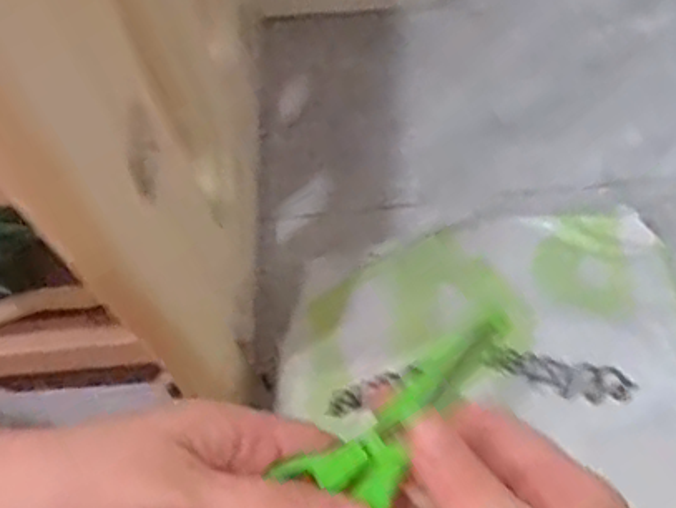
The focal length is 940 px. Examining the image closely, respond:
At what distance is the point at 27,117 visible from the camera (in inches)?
14.09

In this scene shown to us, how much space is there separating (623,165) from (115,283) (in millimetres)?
386

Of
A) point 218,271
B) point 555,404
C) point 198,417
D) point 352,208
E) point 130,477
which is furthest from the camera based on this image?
point 352,208

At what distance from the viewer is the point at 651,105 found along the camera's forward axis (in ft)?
2.209

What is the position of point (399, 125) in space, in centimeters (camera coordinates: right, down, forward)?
(4.4, -9.2, 67.8)

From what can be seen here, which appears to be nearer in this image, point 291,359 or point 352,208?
point 291,359

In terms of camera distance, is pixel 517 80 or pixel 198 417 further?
pixel 517 80

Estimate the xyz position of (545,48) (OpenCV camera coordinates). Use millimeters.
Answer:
(149, -147, 686)

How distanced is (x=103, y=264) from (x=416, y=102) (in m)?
0.327

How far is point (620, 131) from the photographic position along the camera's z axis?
66.9cm

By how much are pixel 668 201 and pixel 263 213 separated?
10.86 inches

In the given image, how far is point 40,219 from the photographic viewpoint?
39.6 centimetres

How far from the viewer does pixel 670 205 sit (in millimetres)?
644

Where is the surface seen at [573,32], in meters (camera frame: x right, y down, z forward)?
(0.169, -0.159, 0.688)

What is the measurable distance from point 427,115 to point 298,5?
12.8 cm

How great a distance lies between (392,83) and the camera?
0.692 meters

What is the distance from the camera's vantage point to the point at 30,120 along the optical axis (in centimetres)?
36.0

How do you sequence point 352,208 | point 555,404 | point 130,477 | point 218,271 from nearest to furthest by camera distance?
point 130,477 → point 555,404 → point 218,271 → point 352,208

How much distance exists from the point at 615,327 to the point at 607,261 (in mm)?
49

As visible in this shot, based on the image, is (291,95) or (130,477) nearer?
(130,477)

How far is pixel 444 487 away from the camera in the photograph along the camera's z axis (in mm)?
282

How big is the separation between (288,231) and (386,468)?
0.347 m

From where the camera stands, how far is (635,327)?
1.648 ft
